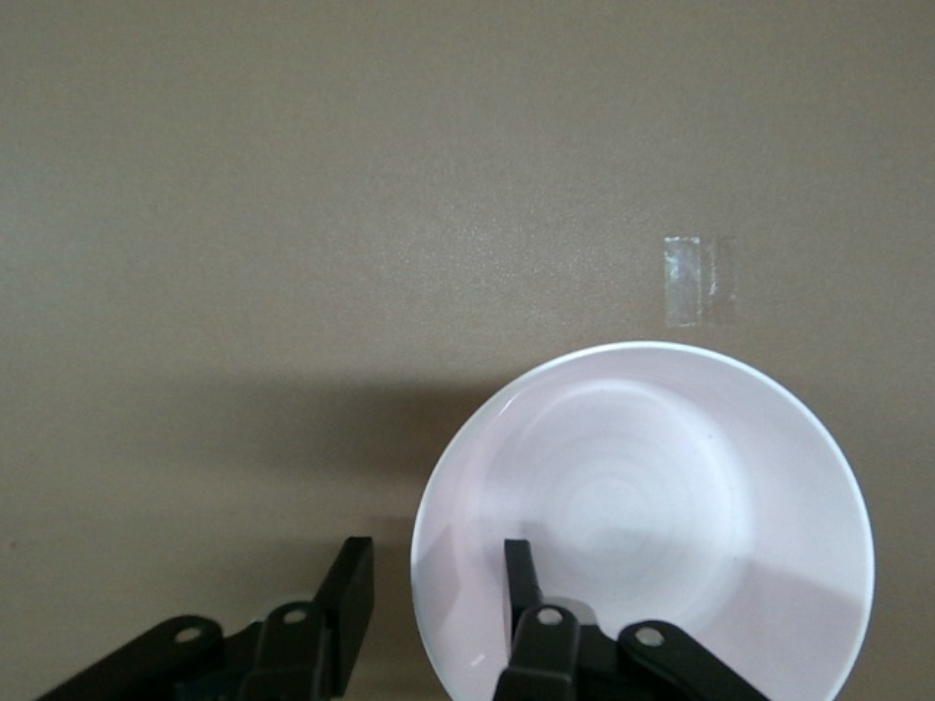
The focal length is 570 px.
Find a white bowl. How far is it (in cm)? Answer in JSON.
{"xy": [677, 492], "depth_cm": 18.6}
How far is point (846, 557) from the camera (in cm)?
15.0
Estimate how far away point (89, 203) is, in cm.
19.1
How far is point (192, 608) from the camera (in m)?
0.195
